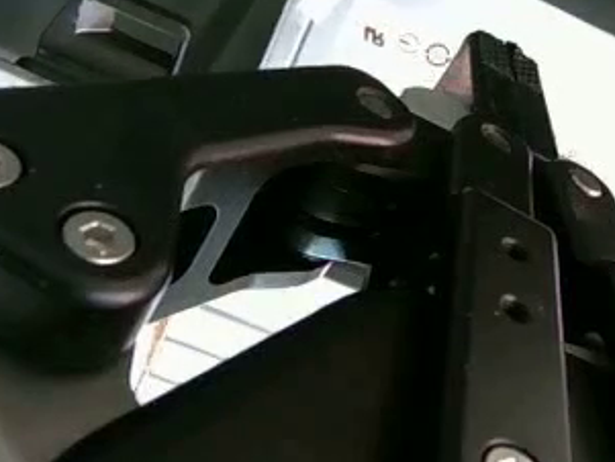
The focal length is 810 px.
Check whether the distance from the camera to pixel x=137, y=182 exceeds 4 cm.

Yes

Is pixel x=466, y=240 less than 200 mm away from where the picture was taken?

Yes

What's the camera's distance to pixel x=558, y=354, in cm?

It's about 7.9 cm away.

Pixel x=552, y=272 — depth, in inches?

Close to 3.6 in.

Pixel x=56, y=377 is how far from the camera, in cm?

7.8 cm.

